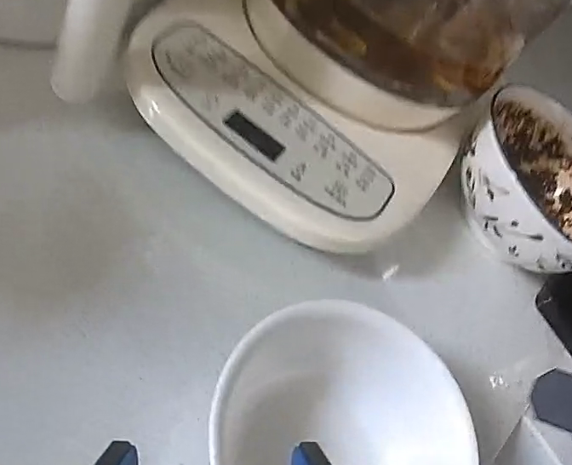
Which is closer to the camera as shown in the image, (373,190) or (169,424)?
(169,424)

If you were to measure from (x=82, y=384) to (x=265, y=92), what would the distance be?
0.167 meters

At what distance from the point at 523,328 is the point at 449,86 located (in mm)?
155

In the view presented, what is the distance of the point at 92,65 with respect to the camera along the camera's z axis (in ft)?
0.875

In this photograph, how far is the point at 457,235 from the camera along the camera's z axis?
38.4 cm

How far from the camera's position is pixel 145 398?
0.820 ft

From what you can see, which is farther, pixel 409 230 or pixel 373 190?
pixel 409 230

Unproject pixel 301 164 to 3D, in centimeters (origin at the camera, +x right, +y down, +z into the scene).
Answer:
(0.8, -3.2, 30.3)

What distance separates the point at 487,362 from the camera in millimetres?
346

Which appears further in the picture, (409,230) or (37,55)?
(409,230)

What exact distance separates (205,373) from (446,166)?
184 millimetres

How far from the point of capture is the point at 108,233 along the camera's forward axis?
0.280 meters

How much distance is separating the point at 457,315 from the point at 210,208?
0.152 meters

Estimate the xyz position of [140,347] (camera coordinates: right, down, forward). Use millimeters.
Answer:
(-61, 48, 260)

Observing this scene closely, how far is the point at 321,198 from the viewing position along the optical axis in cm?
29.8

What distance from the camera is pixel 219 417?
209mm

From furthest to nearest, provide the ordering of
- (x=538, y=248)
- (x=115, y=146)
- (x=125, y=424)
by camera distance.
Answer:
1. (x=538, y=248)
2. (x=115, y=146)
3. (x=125, y=424)

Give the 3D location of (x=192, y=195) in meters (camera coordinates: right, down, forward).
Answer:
(-0.045, -0.018, 0.310)

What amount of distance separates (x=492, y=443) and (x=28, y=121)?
29.2 cm

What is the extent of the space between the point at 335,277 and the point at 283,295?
0.112 ft

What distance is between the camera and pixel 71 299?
0.257 meters

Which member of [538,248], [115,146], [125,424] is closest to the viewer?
[125,424]

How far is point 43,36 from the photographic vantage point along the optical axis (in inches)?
12.07
